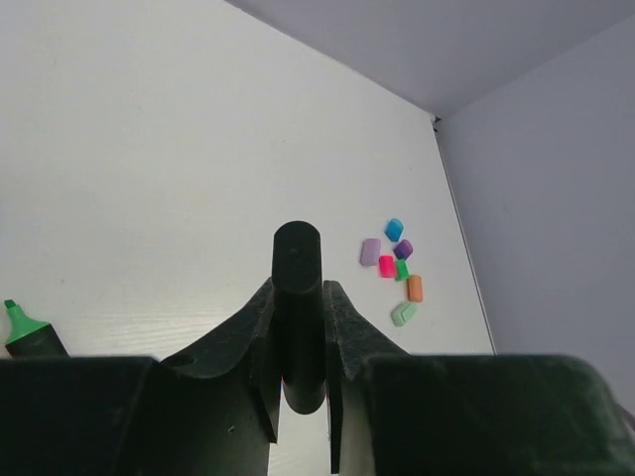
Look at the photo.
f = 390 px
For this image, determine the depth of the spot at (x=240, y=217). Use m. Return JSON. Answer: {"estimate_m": 0.422}
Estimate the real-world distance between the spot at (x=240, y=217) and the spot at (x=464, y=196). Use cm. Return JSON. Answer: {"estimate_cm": 60.6}
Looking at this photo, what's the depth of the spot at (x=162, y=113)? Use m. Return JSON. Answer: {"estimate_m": 0.392}
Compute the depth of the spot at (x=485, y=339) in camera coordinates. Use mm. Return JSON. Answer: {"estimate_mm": 731}
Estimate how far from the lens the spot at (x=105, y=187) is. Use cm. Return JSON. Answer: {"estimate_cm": 33.1}
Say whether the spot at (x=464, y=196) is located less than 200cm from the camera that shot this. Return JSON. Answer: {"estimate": true}
